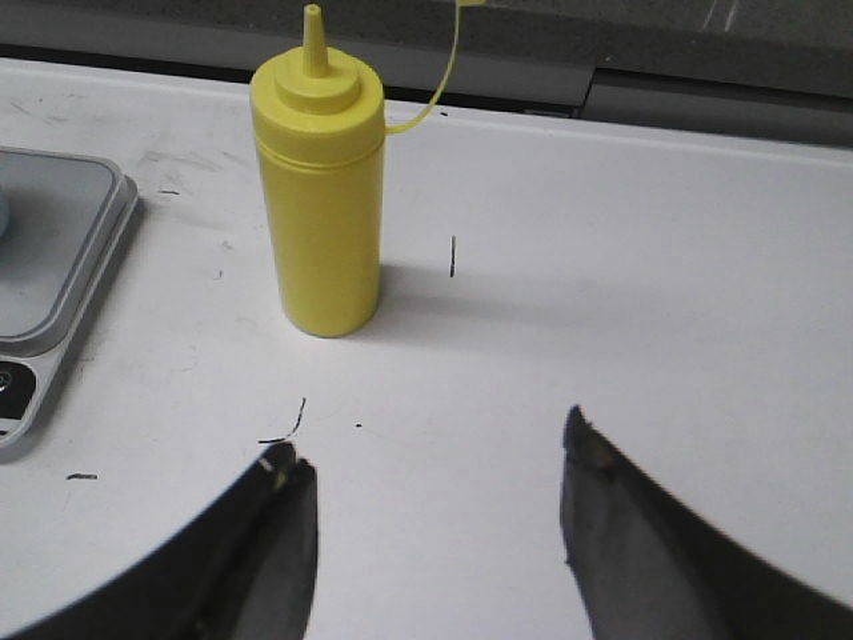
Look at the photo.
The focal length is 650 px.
For a grab at the centre of this view, which way would the grab be too far relative to the scale seen at 69,207, right or left? -> Right
To slide the scale seen at 69,207 toward the centre of the photo, which side of it should you push on, right or left? -> Left
